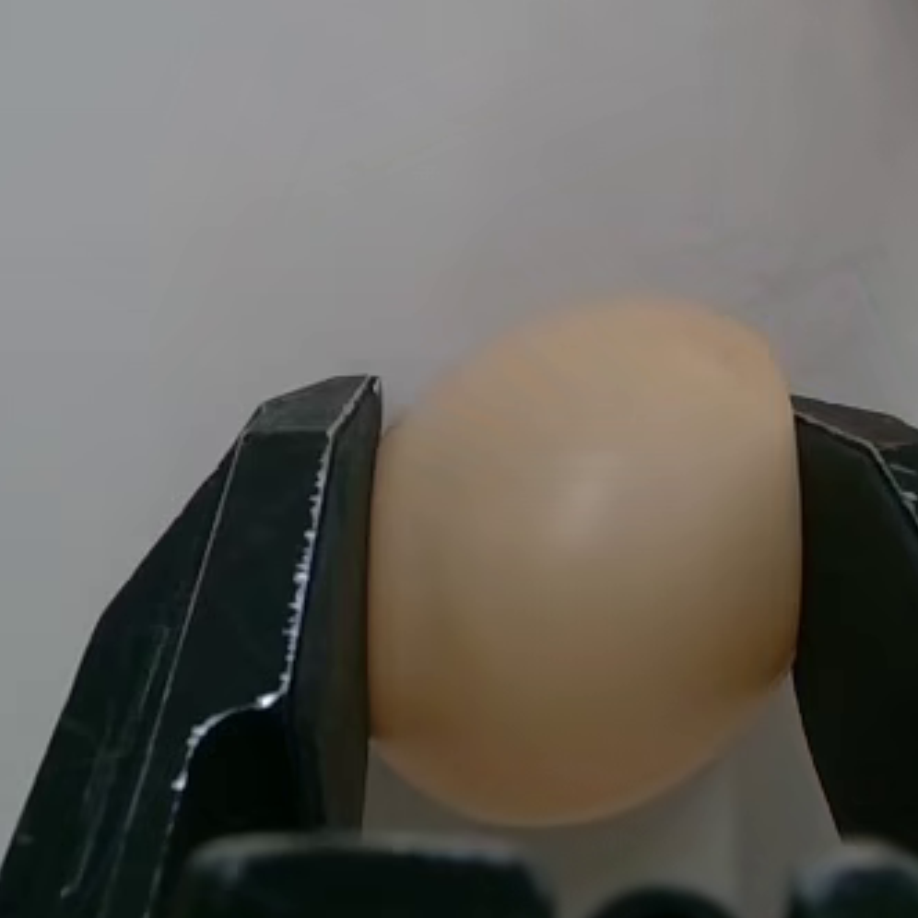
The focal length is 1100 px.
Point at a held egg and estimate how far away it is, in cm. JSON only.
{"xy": [582, 557], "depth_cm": 7.7}
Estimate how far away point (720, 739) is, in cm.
8.5
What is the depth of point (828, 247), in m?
0.123
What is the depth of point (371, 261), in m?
0.114
